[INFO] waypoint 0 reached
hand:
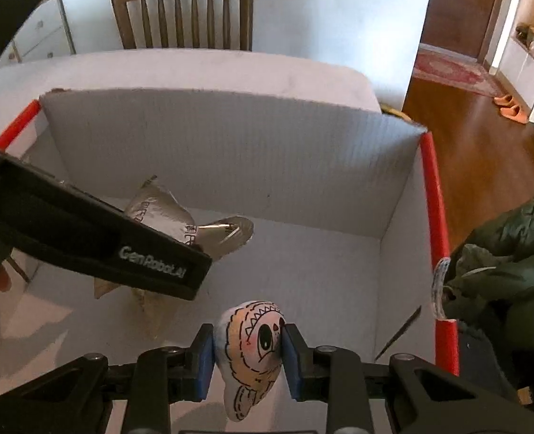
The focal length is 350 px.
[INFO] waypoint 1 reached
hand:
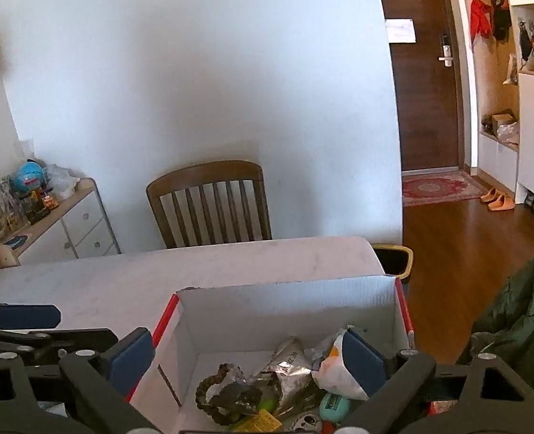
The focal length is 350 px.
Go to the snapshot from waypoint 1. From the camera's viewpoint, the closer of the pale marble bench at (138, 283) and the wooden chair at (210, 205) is the pale marble bench.
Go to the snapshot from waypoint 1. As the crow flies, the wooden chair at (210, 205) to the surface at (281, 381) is 108 cm.
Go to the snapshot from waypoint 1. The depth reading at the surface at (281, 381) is 36 cm.
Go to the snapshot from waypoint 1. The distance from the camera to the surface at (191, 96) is 130 cm.
